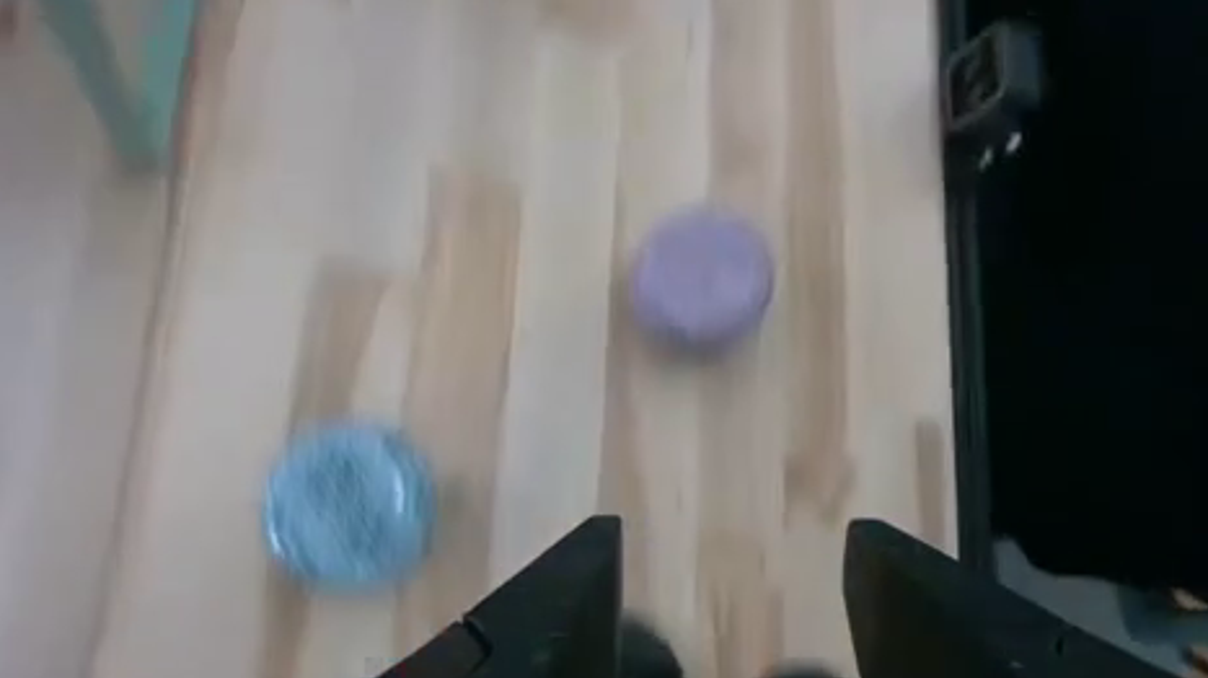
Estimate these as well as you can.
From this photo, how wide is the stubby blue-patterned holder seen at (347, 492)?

6.2 centimeters

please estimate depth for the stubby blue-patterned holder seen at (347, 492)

32.2 centimeters

